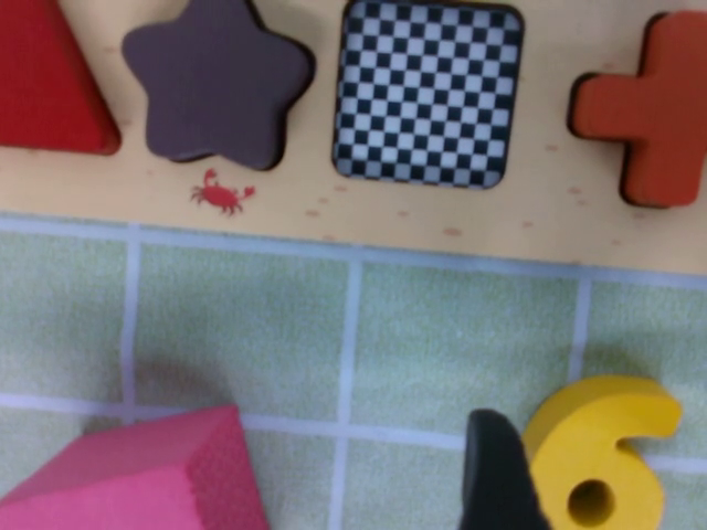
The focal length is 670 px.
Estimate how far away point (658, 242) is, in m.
0.14
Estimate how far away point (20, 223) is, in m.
0.15
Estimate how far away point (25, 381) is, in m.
0.16
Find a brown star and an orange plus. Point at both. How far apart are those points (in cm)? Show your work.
Brown star: at (217, 78), depth ≈ 13.3 cm
Orange plus: at (652, 105), depth ≈ 12.6 cm
Gap in the image plane ≈ 8.3 cm
Depth gap = 13.3 - 12.6 = 0.7 cm
Total distance = √(gap in the image plane² + depth gap²) = √(8.3² + 0.7²) = 8.3 cm
